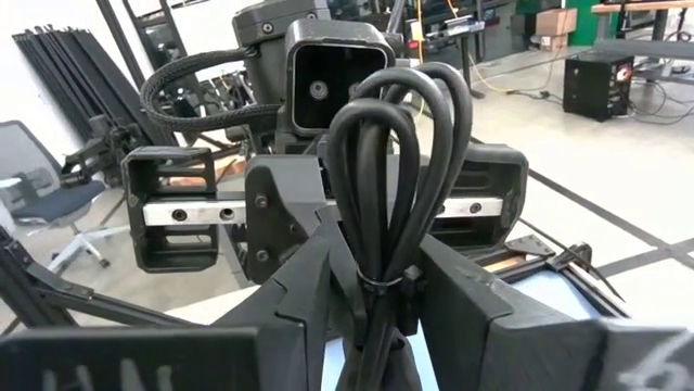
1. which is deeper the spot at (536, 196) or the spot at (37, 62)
The spot at (37, 62).
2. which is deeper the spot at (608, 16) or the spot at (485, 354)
The spot at (608, 16).
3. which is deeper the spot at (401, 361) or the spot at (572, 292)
The spot at (572, 292).
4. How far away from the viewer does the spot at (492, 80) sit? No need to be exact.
4.6 m.
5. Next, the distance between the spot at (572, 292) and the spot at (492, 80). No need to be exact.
4.7 m.
